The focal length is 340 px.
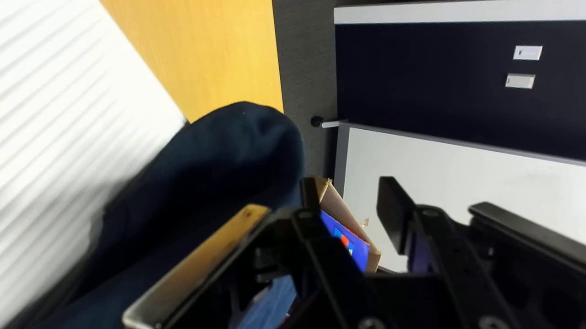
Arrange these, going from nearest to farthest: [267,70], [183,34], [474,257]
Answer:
[474,257]
[183,34]
[267,70]

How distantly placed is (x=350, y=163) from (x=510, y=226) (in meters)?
2.330

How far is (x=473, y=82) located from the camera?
6.034 feet

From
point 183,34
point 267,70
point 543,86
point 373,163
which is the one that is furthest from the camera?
point 373,163

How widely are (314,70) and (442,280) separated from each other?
6.973 ft

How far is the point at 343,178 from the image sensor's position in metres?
2.484

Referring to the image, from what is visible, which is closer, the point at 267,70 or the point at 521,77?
the point at 267,70

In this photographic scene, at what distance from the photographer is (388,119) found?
2.212 metres

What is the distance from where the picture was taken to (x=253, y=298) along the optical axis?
0.383ft

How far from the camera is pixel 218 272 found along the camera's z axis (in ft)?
0.304

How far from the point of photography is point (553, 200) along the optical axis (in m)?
1.731

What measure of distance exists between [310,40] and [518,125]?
1.236 metres

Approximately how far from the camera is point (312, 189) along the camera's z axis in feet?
0.486

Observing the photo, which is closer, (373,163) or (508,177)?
(508,177)

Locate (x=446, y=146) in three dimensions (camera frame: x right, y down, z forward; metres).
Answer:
(0.906, -0.110, 1.982)

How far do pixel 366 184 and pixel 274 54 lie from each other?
183.8 cm

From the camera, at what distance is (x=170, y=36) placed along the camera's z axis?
1.568ft

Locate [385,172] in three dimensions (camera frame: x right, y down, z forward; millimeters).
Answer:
(624, 47, 2260)

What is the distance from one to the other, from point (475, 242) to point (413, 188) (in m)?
2.169

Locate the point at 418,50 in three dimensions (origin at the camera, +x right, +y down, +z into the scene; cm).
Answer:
(72.6, -66.9, 194.1)

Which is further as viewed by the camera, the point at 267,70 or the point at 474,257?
the point at 267,70

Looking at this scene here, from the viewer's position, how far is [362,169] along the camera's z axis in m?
2.369

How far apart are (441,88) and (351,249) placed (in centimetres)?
170.2
